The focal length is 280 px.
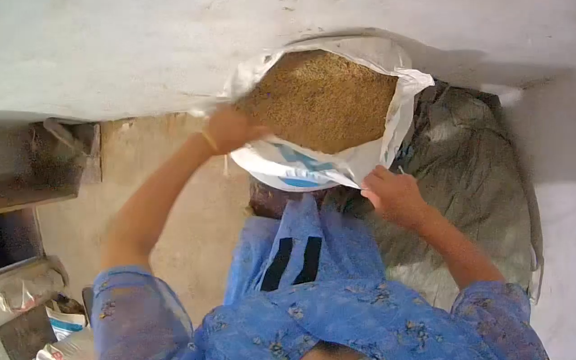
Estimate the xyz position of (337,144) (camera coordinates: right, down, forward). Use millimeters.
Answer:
(102, -74, 565)

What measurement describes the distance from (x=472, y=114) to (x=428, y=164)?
28.7 centimetres

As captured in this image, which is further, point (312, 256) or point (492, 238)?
point (492, 238)

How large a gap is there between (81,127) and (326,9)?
1886 mm

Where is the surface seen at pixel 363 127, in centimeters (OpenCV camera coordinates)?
(15.6, -10.9, 55.7)

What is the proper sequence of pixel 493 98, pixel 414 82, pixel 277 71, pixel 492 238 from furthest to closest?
pixel 493 98, pixel 492 238, pixel 277 71, pixel 414 82

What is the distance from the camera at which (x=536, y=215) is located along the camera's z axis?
712 millimetres

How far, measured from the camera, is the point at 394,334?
8.53 inches

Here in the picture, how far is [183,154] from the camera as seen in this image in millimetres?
402

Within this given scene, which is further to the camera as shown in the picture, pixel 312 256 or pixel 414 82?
pixel 312 256

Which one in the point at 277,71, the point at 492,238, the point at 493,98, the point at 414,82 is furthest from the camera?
the point at 493,98

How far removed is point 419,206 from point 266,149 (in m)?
0.28

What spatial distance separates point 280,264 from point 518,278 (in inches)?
32.58

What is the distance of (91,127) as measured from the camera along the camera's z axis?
155.3 cm

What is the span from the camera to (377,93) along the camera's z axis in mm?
546

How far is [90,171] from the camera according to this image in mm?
1656

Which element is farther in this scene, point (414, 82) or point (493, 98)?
point (493, 98)

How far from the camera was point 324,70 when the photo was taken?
1.764 feet

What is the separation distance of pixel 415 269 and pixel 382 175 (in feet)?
2.15

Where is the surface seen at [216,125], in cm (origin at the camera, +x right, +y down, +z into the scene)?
(-12.0, -9.0, 45.1)

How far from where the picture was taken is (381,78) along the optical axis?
1.795ft

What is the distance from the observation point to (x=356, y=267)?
0.56 m

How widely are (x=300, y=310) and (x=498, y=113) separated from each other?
1129mm
